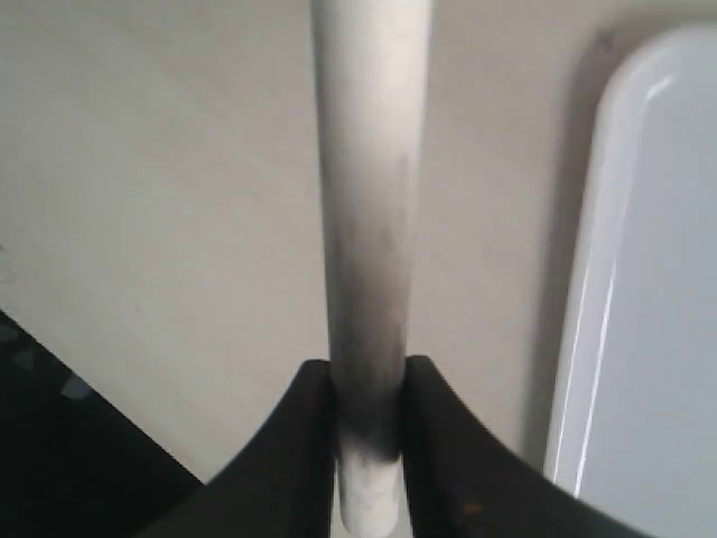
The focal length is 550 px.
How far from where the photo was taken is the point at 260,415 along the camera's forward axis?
321mm

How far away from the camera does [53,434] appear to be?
17.61 inches

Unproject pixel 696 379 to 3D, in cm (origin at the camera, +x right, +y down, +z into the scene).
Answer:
(15.1, 5.9, 24.9)

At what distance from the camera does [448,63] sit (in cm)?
24.6

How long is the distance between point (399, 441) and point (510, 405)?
185mm

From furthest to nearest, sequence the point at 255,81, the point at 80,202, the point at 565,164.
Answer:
the point at 80,202 > the point at 255,81 > the point at 565,164

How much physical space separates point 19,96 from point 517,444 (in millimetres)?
328

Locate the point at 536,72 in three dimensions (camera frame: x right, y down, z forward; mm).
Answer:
(76, -75, 237)

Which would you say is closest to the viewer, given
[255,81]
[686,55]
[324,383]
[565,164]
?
[324,383]

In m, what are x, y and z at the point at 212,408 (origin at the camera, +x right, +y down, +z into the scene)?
(-0.086, 0.095, 0.329)

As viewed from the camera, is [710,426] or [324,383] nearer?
[324,383]

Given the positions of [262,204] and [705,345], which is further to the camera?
[262,204]

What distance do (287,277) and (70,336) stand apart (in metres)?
0.155

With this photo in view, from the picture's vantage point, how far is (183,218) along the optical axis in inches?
11.96

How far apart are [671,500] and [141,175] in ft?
1.030

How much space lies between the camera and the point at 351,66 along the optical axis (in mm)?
66

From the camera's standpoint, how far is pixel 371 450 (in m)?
0.107

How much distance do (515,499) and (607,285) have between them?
0.204 metres

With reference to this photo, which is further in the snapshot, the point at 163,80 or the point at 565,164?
the point at 163,80

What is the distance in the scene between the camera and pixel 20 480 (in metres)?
0.446

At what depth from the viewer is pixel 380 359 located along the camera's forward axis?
0.094 meters

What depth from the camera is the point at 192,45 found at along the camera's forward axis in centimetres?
27.7

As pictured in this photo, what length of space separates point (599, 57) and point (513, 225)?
78 millimetres
